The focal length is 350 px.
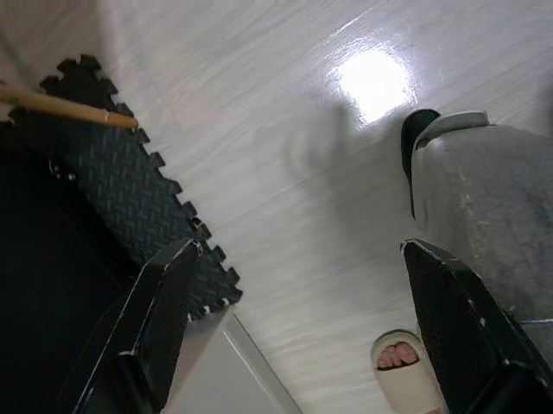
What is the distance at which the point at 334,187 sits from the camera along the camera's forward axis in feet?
2.048

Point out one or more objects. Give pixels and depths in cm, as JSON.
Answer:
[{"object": "black foam mat", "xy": [111, 189], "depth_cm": 69.7}]

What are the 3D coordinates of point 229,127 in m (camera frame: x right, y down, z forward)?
(-0.090, -0.142, 0.632)

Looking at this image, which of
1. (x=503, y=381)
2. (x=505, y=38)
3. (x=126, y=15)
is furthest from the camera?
(x=126, y=15)

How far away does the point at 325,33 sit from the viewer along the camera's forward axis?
22.05 inches

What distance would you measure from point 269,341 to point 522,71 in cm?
65.8

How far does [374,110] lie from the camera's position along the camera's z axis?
575mm

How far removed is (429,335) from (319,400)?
77.5 centimetres

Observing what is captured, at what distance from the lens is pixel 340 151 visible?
0.604m

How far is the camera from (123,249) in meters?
0.727

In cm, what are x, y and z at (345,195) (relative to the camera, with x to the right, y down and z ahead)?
(11.6, -1.9, 62.4)

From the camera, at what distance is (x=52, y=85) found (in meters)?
0.662

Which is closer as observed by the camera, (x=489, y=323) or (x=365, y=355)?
(x=489, y=323)

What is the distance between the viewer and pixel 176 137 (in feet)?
2.155

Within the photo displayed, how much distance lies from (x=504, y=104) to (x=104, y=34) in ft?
2.256

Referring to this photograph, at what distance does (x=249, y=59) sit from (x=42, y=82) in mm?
402

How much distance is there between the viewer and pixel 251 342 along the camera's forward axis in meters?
0.748
